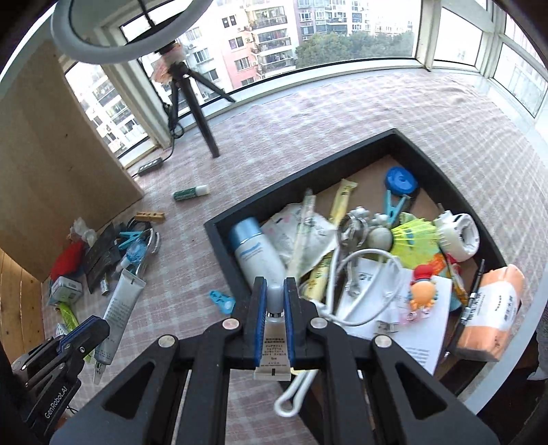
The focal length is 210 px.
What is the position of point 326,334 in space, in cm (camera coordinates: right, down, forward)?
(2.0, 4.1, 7.1)

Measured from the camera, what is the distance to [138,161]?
408mm

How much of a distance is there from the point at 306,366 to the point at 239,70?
529 mm

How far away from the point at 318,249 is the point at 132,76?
435 millimetres

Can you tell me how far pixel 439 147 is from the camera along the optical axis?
0.296m

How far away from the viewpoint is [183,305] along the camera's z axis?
0.255 metres

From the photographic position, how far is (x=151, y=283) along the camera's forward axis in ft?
0.906

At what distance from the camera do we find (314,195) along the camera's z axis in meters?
0.288

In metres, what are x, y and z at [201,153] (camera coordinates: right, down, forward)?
(-0.142, -0.144, 0.372)

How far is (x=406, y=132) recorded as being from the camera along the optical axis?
32.0 cm

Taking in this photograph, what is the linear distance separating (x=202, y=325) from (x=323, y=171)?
0.255m

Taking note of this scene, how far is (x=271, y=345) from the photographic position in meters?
0.114

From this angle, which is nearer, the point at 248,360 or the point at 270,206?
the point at 248,360

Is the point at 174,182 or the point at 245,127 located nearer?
the point at 174,182

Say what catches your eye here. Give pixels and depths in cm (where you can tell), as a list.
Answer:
- black tray (219, 236): 23.7 cm
- ring light (102, 51)

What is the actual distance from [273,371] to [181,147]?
0.435 metres

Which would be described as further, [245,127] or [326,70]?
[326,70]

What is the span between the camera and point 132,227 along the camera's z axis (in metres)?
0.318
